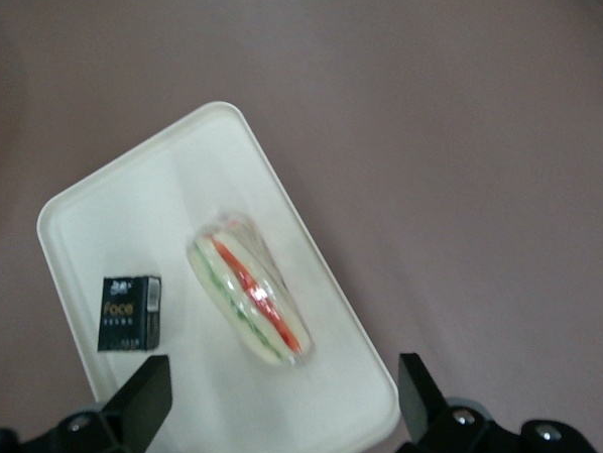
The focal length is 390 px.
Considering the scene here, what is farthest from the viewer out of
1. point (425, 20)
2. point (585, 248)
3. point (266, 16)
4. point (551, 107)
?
point (266, 16)

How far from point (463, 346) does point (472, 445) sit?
0.296 m

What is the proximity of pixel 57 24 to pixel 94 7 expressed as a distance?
0.054 metres

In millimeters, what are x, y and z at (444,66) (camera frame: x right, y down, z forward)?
(154, -173, 411)

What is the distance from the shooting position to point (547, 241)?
14.05 inches

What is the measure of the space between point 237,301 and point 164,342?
0.140 meters

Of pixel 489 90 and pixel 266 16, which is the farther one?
pixel 266 16

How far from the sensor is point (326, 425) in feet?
1.168

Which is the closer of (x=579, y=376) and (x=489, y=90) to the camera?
(x=579, y=376)

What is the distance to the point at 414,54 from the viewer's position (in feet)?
1.376

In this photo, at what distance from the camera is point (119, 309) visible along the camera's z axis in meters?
0.387

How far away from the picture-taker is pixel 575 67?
385 millimetres

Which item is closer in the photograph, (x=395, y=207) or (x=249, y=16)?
(x=395, y=207)

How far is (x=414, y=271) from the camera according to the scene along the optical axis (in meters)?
0.373

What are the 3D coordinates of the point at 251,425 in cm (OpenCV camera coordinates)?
(-4.7, 18.8, 36.8)

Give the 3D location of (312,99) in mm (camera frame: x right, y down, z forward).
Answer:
(12, -141, 430)

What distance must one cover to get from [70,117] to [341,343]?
0.424 meters

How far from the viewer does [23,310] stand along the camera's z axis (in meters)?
0.441

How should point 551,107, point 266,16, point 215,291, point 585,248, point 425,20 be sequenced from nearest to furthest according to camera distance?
point 215,291 < point 585,248 < point 551,107 < point 425,20 < point 266,16

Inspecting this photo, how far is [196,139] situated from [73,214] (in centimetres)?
16.8

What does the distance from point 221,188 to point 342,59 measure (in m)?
0.198

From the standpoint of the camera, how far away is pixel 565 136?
0.373m

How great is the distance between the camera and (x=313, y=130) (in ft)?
1.386
